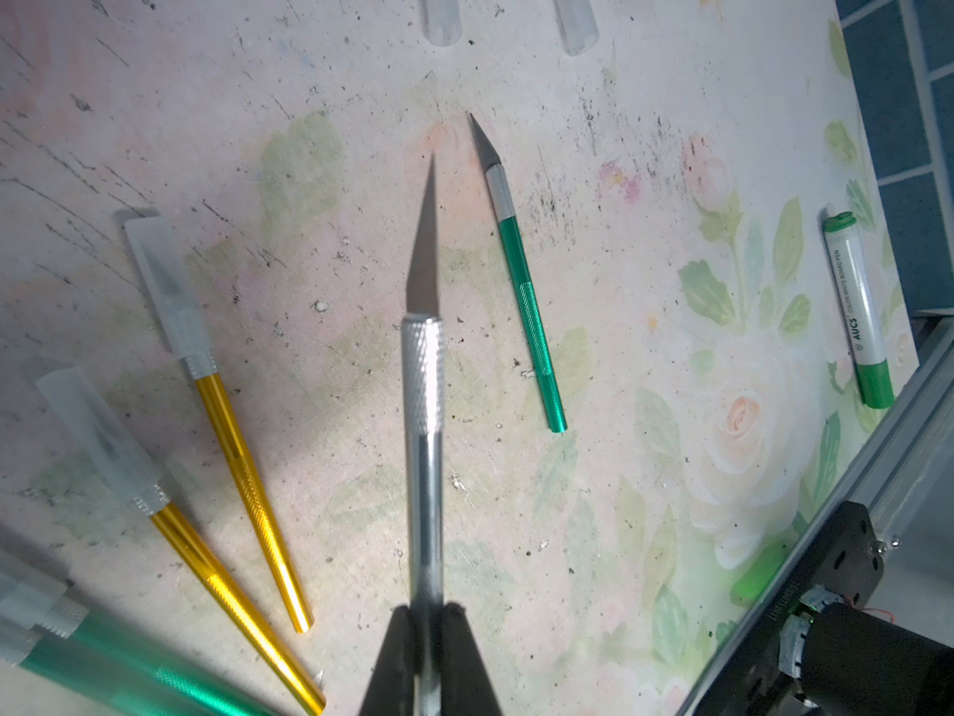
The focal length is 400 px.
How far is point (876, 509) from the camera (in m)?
0.30
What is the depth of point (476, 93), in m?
0.17
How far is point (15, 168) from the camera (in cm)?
11.3
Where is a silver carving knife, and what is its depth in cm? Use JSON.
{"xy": [423, 383], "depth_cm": 7.6}
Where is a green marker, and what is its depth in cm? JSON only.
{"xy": [856, 311], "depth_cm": 27.2}
